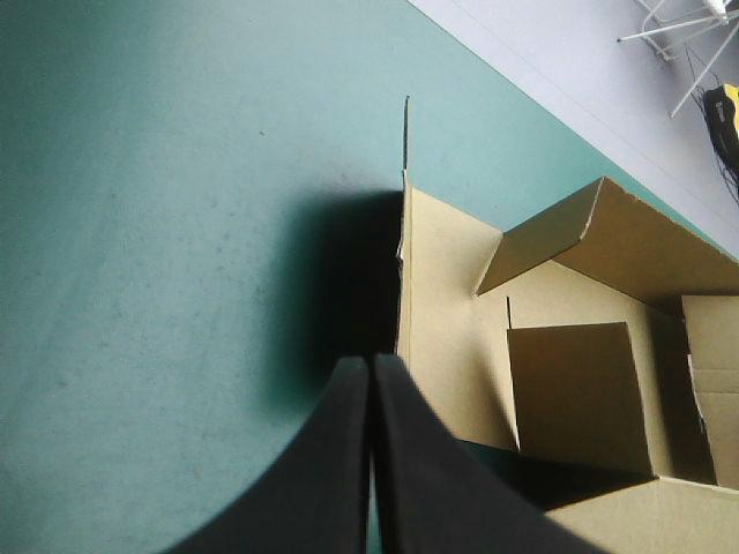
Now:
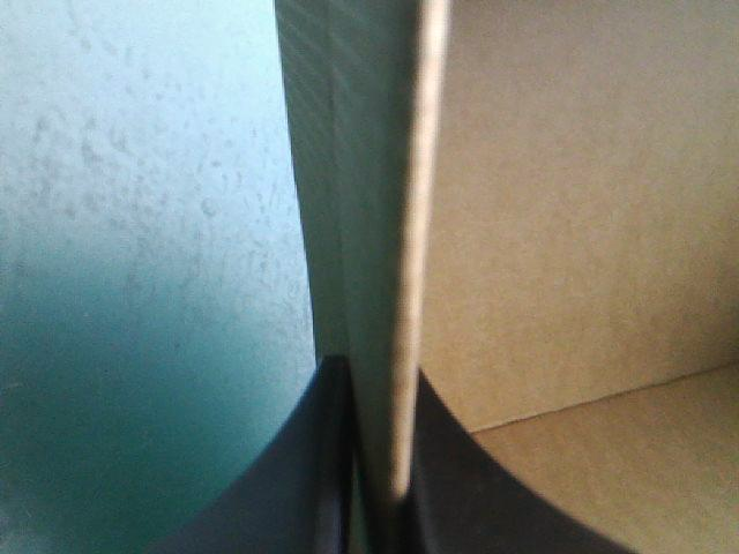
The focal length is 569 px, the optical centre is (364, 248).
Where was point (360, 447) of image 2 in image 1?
on the gripper
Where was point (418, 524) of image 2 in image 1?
on the gripper
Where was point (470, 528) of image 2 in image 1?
on the gripper
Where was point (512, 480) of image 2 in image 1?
on the gripper
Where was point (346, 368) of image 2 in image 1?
on the gripper
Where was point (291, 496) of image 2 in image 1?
on the gripper
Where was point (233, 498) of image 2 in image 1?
on the gripper
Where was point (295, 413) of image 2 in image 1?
on the gripper
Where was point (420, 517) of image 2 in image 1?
on the gripper
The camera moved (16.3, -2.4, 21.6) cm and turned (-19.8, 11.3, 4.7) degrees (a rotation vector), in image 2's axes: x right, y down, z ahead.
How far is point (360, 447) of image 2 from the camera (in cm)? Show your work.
In image 1: it moves with the camera, so can't triangulate
Depth: about 9.9 cm
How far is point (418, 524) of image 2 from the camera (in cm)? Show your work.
In image 1: it moves with the camera, so can't triangulate
Depth: about 6.3 cm
